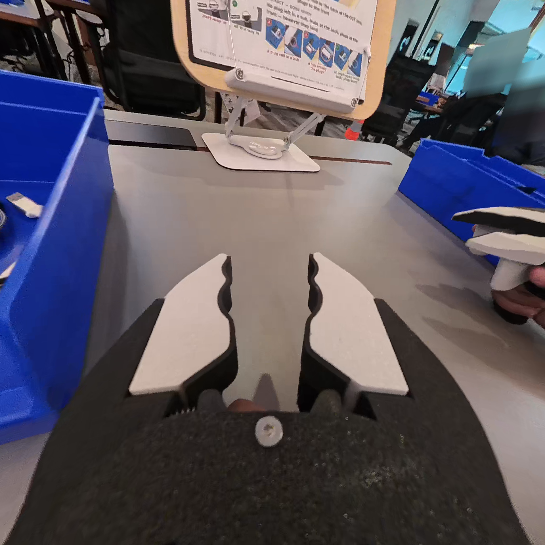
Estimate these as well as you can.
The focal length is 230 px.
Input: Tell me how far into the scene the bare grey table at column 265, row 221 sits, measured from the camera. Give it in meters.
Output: 0.319 m
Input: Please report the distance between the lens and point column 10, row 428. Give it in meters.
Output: 0.095 m
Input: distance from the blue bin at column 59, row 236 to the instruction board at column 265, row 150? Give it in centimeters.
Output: 44.4 cm
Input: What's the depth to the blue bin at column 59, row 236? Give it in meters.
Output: 0.111 m
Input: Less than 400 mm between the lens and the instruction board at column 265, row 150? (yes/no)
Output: no
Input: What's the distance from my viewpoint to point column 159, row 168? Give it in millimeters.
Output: 355 mm
